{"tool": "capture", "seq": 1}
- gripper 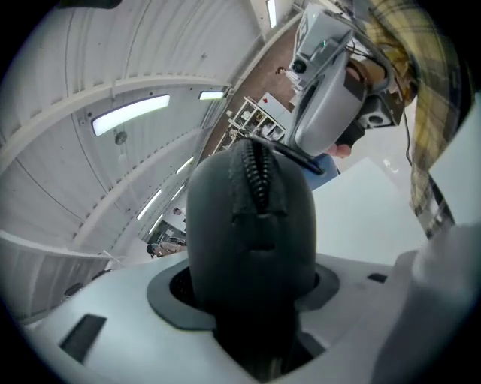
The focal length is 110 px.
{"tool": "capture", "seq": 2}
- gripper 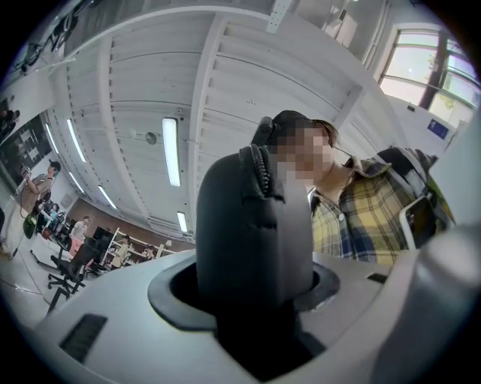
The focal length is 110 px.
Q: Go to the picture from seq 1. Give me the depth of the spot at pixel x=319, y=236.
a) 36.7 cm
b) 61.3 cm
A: a)
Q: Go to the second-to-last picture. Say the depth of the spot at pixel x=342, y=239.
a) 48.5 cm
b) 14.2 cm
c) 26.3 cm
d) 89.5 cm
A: c)
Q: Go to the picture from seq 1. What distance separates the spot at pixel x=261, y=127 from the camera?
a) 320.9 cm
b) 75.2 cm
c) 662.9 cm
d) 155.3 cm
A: a)
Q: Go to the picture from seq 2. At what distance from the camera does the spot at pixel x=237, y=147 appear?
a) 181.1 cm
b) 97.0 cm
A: a)
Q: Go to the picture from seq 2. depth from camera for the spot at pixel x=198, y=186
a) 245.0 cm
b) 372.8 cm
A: a)
